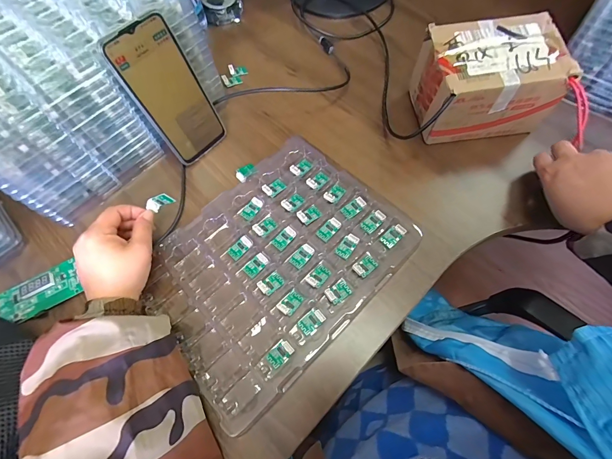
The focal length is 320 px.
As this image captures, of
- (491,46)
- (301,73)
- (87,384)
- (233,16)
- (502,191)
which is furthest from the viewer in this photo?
(233,16)

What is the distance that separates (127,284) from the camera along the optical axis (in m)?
0.316

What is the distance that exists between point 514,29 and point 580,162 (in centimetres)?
17.5

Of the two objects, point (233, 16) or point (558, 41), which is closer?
point (558, 41)

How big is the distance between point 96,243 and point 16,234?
0.164 m

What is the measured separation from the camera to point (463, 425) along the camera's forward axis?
22.4 cm

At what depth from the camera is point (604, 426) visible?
0.151 metres

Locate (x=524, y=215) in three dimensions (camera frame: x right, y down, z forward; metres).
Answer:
(0.260, -0.017, 0.381)

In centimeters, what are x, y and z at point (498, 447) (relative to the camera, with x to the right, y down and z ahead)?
(11.9, 13.5, 19.8)

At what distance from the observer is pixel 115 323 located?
27.4 centimetres

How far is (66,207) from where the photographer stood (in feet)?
1.311

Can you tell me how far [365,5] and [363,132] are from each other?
29.5 centimetres

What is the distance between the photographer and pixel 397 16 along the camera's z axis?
529 mm

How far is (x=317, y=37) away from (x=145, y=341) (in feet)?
1.627

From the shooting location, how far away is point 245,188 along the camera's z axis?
40.6 cm

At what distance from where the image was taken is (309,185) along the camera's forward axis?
15.87 inches

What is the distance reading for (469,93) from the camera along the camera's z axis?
345 mm

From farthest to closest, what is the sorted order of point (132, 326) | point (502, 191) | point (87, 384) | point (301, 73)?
point (301, 73), point (502, 191), point (132, 326), point (87, 384)

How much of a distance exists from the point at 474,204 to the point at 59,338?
453 millimetres

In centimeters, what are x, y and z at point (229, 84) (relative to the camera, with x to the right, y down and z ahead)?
(-11.8, -22.3, 49.3)

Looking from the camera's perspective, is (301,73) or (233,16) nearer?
(301,73)

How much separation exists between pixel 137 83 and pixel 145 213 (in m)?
0.139

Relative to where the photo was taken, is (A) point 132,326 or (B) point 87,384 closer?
(B) point 87,384
